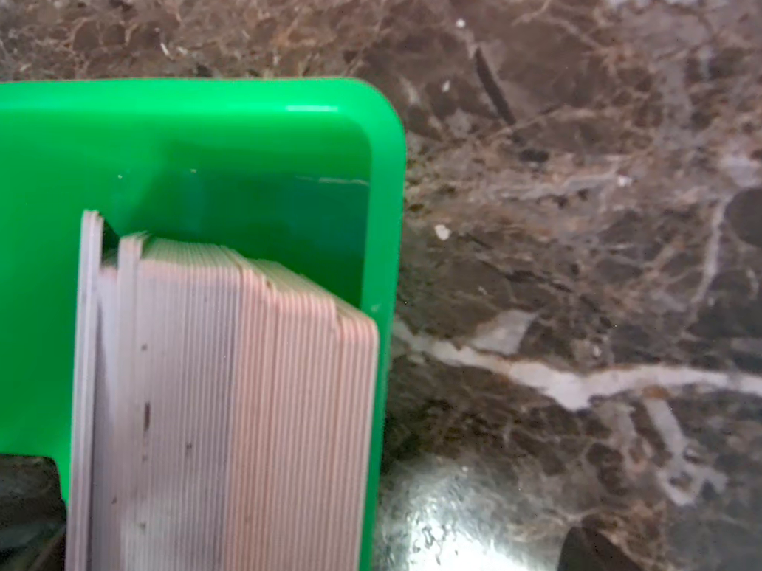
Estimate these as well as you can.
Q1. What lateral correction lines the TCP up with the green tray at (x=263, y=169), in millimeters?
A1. 11 mm to the left, roughly.

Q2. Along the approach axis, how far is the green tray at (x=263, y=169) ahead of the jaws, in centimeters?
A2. 5.6 cm along the approach axis.

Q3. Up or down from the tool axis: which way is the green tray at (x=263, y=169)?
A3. It's up.

